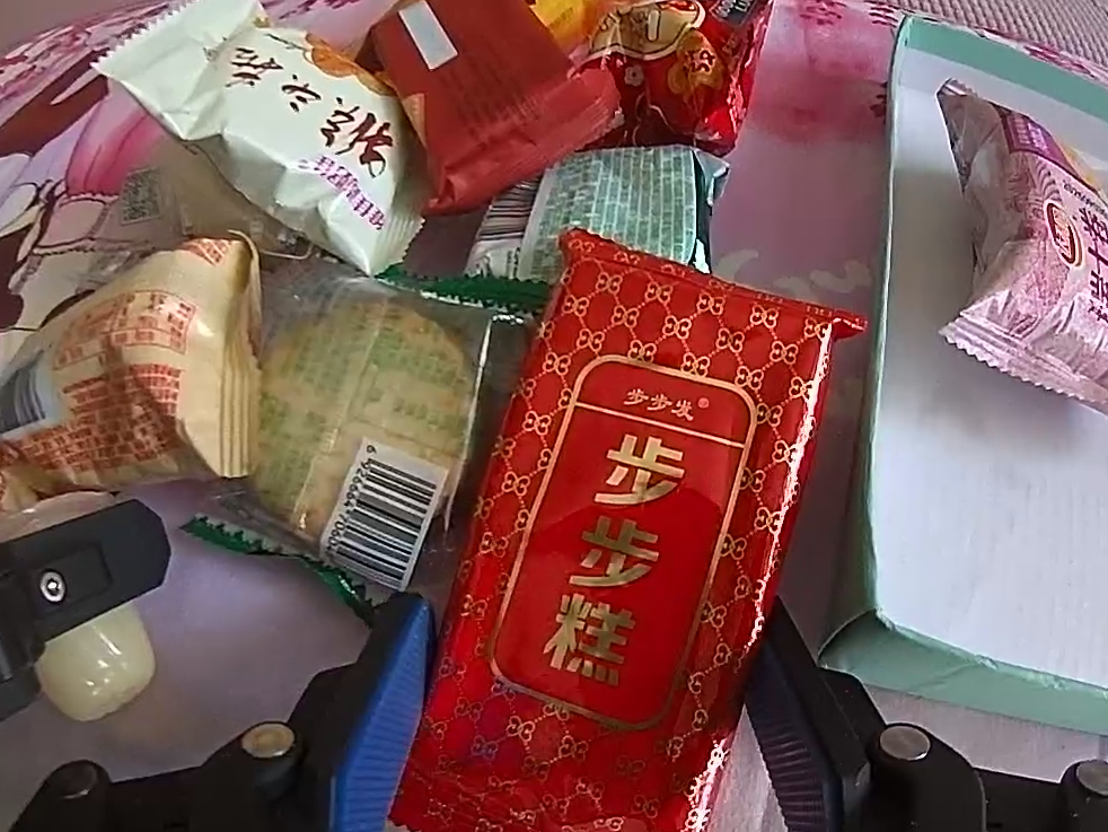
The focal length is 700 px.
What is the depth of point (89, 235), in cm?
20.2
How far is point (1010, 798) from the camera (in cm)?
6.3
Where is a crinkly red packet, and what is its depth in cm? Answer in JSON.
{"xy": [636, 507], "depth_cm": 11.1}
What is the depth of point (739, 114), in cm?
16.4
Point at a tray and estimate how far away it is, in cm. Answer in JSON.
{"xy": [1051, 563], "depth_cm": 12.5}
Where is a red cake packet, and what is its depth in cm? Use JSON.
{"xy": [680, 59], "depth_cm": 16.0}
